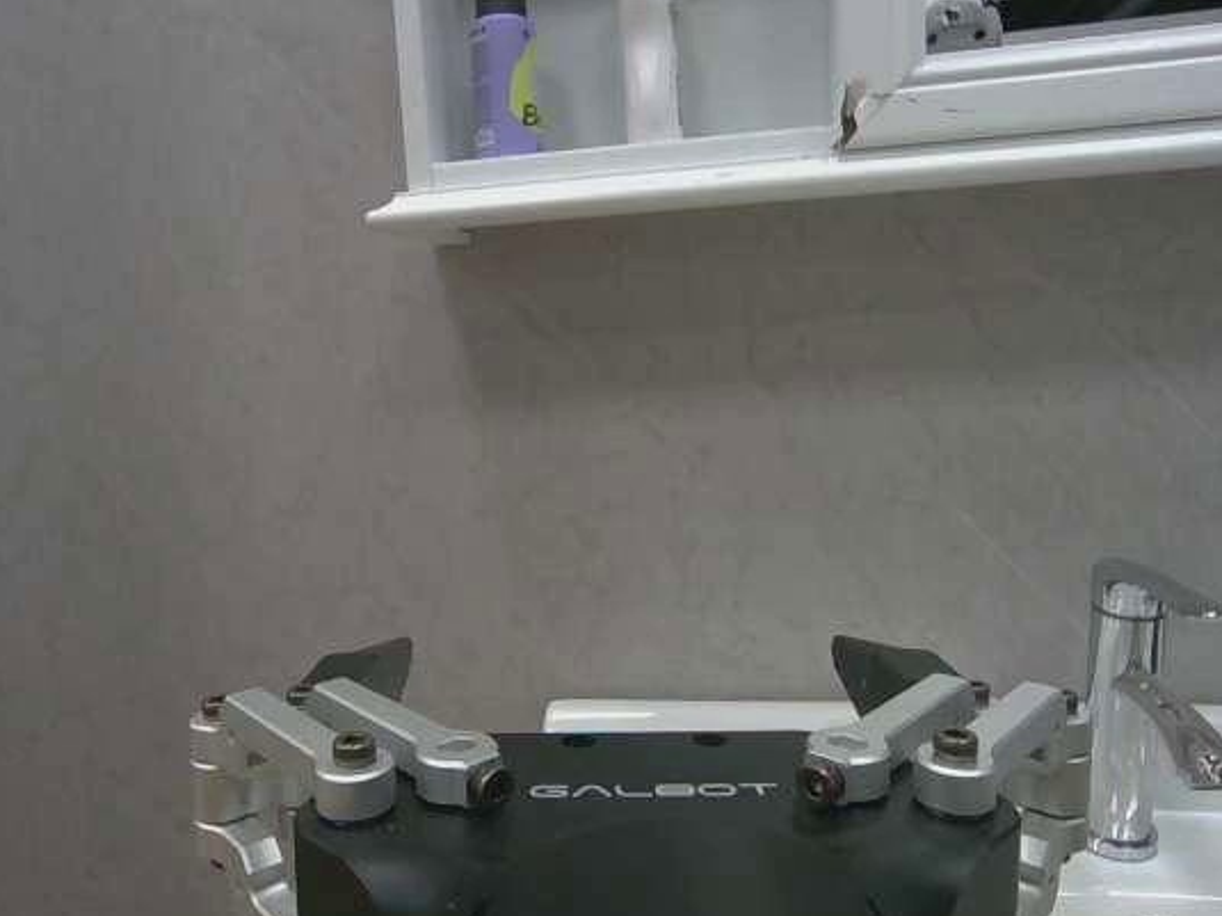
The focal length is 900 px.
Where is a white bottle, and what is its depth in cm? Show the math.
Position in the image: (642, 30)
Endpoints: (617, 33), (674, 30)
Size in pixels = √((674 − 617)² + (33 − 30)²) = 57 px
Actual size ≈ 3.8 cm
Depth = focal length × actual size ÷ size in pixels = 900 × 3.8 ÷ 57 = 60.0 cm
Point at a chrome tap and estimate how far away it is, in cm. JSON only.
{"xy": [1134, 736], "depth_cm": 55.9}
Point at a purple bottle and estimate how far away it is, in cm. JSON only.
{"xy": [501, 69], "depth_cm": 59.0}
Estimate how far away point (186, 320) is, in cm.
74.2
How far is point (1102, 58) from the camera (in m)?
0.50
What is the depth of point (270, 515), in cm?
75.0
